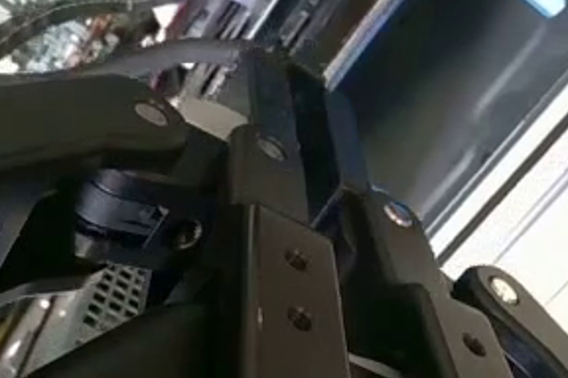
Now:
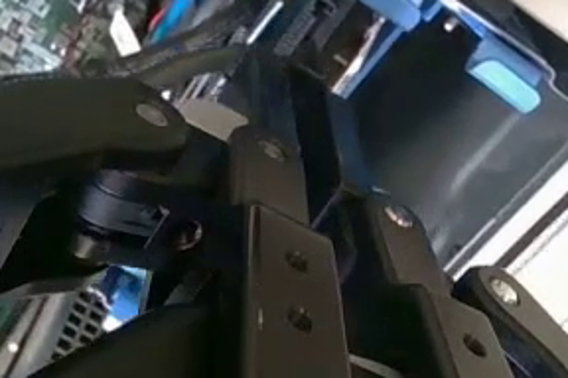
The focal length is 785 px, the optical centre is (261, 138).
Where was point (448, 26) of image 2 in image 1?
out of view
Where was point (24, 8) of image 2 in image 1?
out of view
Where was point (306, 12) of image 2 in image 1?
out of view
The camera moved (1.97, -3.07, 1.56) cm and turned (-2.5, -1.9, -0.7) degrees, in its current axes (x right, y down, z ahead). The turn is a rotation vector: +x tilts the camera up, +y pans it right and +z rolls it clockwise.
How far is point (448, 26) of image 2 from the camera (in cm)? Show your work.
In image 1: out of view, so can't triangulate
Estimated depth ~ 19.8 cm
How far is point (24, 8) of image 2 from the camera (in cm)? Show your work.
In image 1: out of view, so can't triangulate
Estimated depth ~ 31.7 cm
